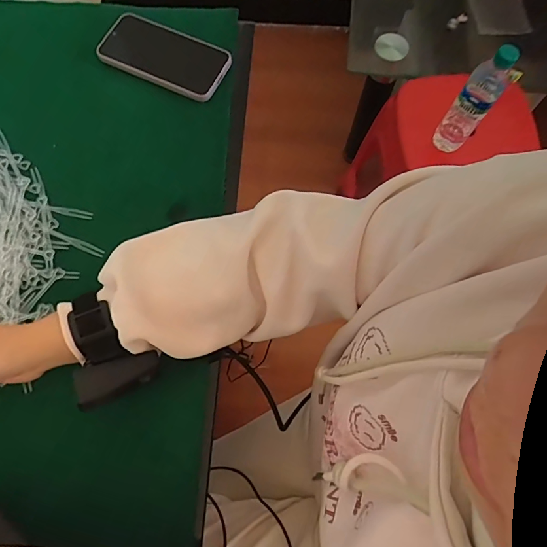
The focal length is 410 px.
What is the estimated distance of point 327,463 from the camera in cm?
34.4

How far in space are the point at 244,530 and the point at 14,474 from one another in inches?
10.77

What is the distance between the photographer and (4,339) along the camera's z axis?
1.149ft

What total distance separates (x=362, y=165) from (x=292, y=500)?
32.75 inches

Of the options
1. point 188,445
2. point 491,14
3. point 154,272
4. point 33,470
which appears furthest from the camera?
point 491,14

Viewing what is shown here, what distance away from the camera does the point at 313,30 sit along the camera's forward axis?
148.6cm

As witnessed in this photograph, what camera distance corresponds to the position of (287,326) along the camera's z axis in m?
0.383

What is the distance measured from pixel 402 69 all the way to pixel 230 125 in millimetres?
602

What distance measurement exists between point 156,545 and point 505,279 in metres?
0.435

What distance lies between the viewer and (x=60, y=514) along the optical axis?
0.419 meters

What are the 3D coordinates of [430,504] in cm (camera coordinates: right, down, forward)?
(8.0, 11.7, 21.1)

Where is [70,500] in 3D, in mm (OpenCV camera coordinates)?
(-209, 234, 428)

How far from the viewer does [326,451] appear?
34.4 cm

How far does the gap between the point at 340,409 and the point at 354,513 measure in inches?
2.81

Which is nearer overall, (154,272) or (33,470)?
(154,272)

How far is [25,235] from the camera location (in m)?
0.447

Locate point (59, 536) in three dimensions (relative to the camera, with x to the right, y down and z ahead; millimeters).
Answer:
(-212, 260, 410)

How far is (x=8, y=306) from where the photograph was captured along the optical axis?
42.3 centimetres

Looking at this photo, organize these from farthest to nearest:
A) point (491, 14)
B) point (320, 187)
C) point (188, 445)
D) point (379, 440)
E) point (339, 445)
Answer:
point (320, 187), point (491, 14), point (188, 445), point (339, 445), point (379, 440)

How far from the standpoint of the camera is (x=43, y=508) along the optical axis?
0.414 metres

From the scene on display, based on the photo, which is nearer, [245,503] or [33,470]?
[33,470]

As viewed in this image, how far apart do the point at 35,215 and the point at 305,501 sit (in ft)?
1.616

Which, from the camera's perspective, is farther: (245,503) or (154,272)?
(245,503)
